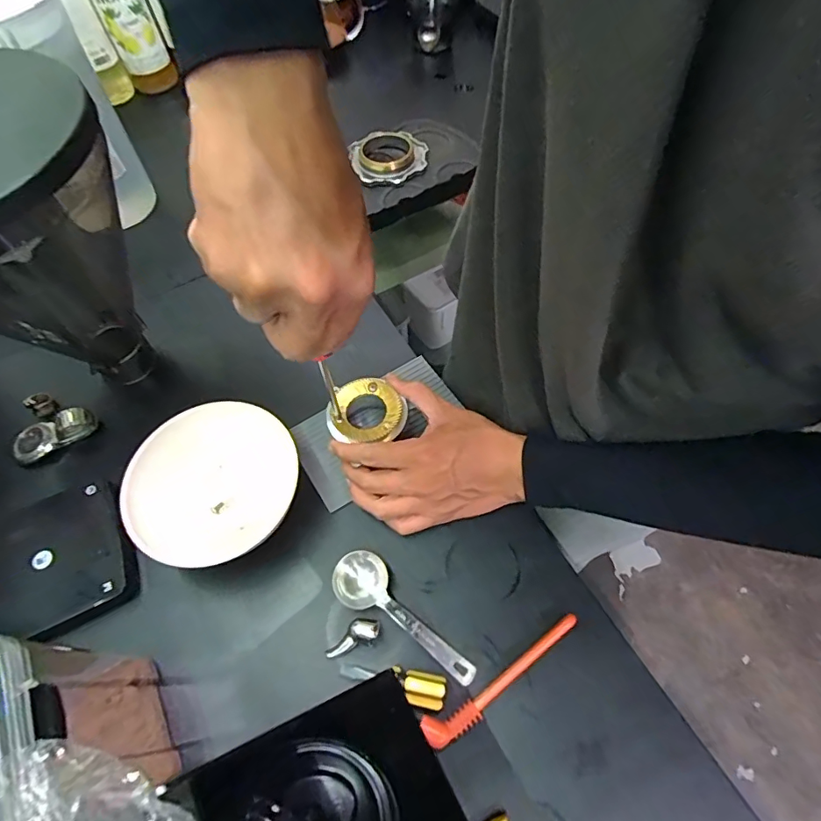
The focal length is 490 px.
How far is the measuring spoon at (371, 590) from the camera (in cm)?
39.0
